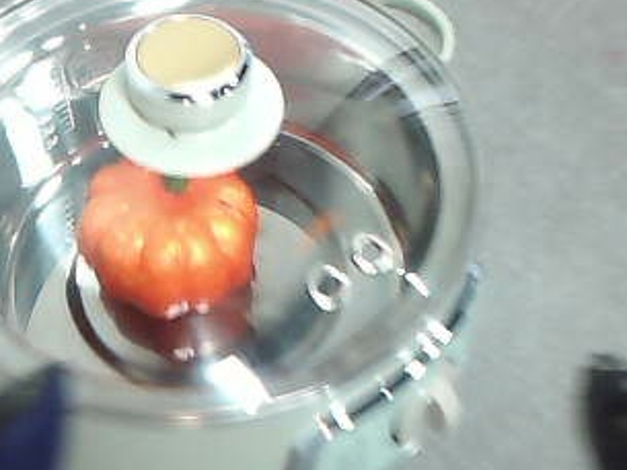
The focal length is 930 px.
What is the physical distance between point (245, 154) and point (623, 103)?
34.6 centimetres

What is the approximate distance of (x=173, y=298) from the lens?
1.370ft

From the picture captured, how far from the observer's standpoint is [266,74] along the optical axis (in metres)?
0.369

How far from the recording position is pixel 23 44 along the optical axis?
0.420 metres

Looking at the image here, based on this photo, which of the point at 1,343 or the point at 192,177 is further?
the point at 192,177

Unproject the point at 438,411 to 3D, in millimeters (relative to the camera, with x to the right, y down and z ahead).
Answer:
(50, 71, 375)

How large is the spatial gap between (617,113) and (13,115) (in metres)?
0.376

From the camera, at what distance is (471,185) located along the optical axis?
397 millimetres

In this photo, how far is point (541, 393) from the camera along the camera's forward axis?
0.485m

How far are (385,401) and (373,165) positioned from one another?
0.155m

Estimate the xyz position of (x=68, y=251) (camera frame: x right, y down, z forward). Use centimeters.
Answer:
(-12.3, 0.8, 47.1)

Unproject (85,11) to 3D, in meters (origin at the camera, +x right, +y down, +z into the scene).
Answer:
(-0.106, -0.104, 0.433)

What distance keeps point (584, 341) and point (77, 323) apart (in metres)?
0.265

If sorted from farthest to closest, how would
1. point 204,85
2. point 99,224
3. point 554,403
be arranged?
point 554,403 > point 99,224 > point 204,85

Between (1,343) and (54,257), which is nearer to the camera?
(1,343)

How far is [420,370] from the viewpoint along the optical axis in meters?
0.360

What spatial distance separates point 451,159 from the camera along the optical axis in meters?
0.407

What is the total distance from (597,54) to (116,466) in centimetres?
43.6

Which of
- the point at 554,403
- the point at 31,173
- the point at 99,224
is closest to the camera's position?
the point at 99,224

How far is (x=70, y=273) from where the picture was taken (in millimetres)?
469

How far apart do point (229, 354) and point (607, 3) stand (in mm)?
389

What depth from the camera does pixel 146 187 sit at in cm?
40.1

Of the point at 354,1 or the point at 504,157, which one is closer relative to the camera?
the point at 354,1
